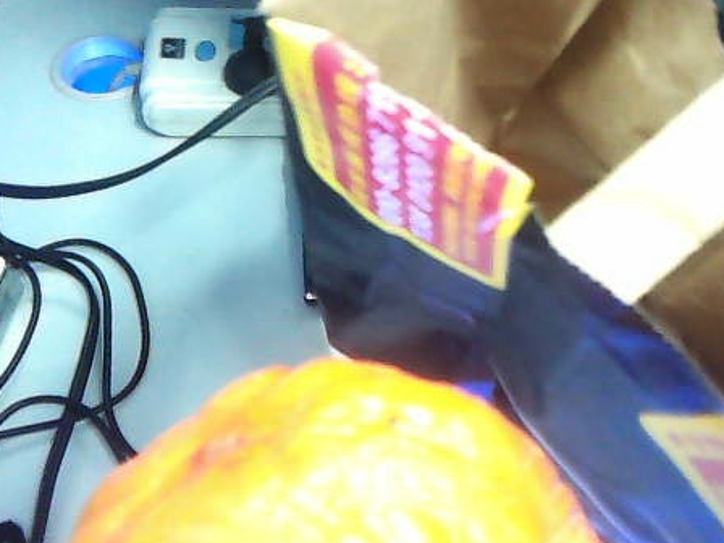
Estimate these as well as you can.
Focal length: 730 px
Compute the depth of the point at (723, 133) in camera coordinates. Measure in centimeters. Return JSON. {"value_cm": 11.7}
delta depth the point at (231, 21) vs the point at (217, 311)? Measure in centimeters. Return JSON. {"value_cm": 8.8}
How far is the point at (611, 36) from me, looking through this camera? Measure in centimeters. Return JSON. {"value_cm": 24.9}
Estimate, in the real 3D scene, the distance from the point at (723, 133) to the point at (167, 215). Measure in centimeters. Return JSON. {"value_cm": 39.9}
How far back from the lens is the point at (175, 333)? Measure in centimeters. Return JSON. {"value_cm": 42.7}
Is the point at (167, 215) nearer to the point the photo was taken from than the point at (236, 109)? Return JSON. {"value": false}
